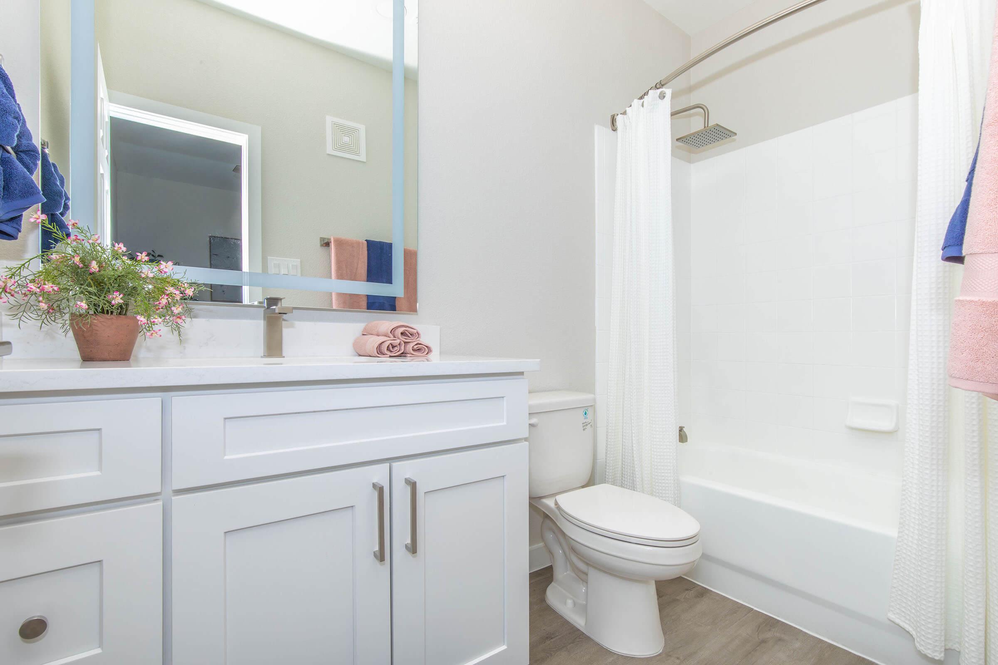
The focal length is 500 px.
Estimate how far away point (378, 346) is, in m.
1.399
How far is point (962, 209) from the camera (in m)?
1.242
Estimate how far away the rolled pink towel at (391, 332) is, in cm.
146.3
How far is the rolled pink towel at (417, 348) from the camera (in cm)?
144.8
